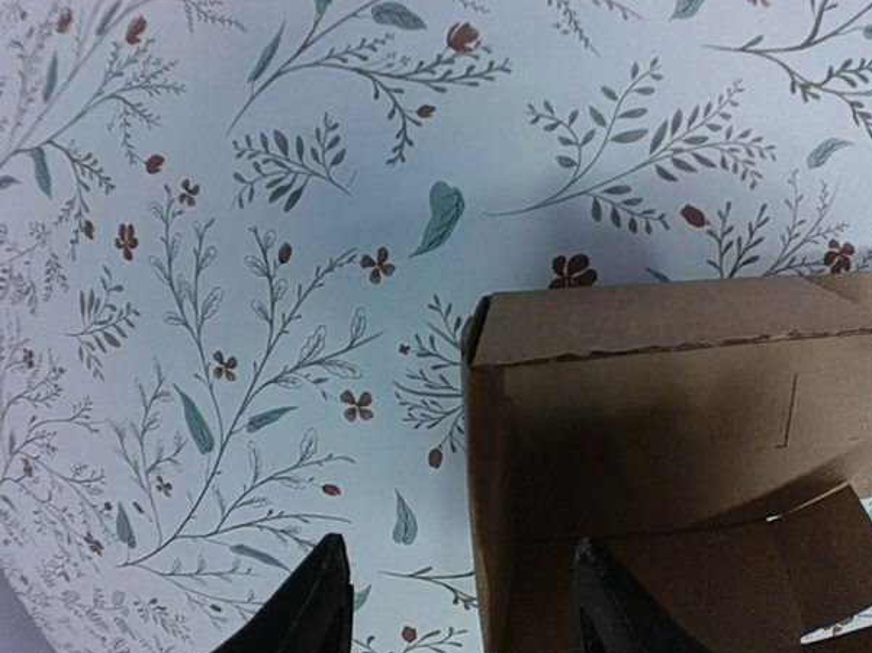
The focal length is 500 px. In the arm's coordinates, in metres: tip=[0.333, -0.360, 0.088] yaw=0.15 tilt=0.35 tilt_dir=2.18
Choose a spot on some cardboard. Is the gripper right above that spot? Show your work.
Cardboard: at (704, 425)
Going straight down, the gripper lands at: (500, 422)
Offset right in the image ≈ 0.071 m
Offset up in the image ≈ 0.004 m
Image right, in the arm's axes = (cos(yaw), sin(yaw)) = (cos(0.15), sin(0.15)) = (0.989, 0.149)
Image up, in the arm's axes = (-sin(yaw), cos(yaw)) = (-0.149, 0.989)
Move = offset right * image right + offset up * image up = 0.071 * (0.989, 0.149) + 0.004 * (-0.149, 0.989) = (0.070, 0.015) m
Goal = tip + move = (0.333, -0.360) + (0.070, 0.015) = (0.403, -0.345) m
Distance to move = sqrt(0.070^2 + 0.015^2) = 0.072 m
Lined up (within 0.02 m)? 0.072 >= 0.02, so no
